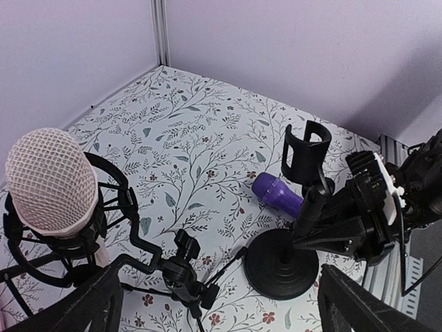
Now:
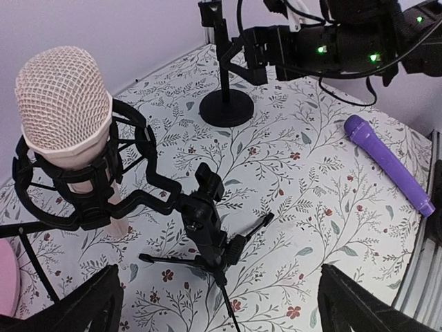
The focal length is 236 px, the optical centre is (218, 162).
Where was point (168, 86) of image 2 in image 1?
[123, 112]
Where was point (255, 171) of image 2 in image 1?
[215, 193]
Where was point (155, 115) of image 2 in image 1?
[113, 143]
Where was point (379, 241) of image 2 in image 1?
hidden
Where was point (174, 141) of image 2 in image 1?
[135, 169]
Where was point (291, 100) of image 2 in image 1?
[243, 120]
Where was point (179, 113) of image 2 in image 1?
[137, 140]
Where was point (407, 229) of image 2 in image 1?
hidden
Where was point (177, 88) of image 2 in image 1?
[133, 114]
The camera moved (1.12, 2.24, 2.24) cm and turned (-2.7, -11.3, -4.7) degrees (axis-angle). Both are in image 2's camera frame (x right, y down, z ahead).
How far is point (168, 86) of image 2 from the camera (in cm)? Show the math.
In image 1: (123, 112)
Lens distortion: too large to triangulate
Estimated depth ~ 55.6 cm
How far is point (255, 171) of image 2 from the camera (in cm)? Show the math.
In image 1: (215, 193)
Lens distortion: small
With the camera's turn undone = (215, 193) rotated by (2.7, 11.3, 4.7) degrees = (260, 184)
Shift in y = 184 - 171 = 13 px
Pixels from centre = 184 - 162 = 22 px
Depth = (focal length * move down - pixels from centre * move ahead) / shift = (236 * 2.24 - 22 * 2.24) / 13 = (528.64 - 49.28) / 13 = 479.36 / 13 = 36.9 cm
